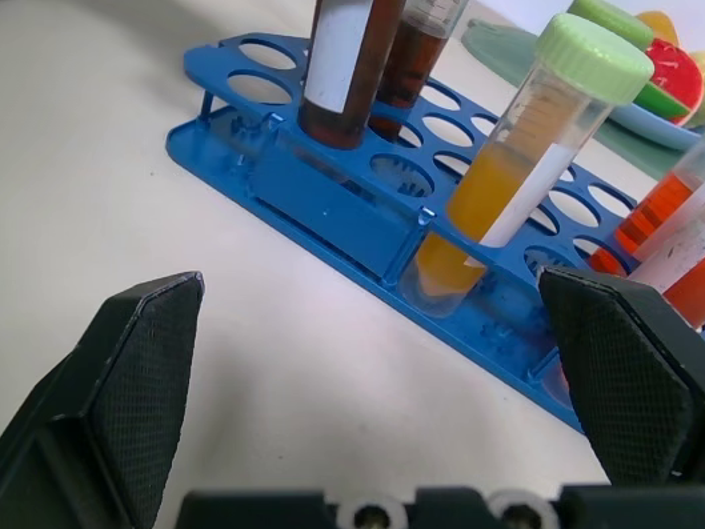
Euclidean distance the rack located at (305, 184) to the spot at pixel (267, 67) (centimeters):
6.4
camera range to the spot at pixel (267, 67) (centimeters):
23.4
depth of the rack located at (305, 184) (centimeters):
21.0
real distance the spot at pixel (607, 265) to the spot at pixel (152, 481) (centimeters):
21.7
line length the spot at pixel (156, 500) to the spot at pixel (256, 367) (centimeters):
10.0
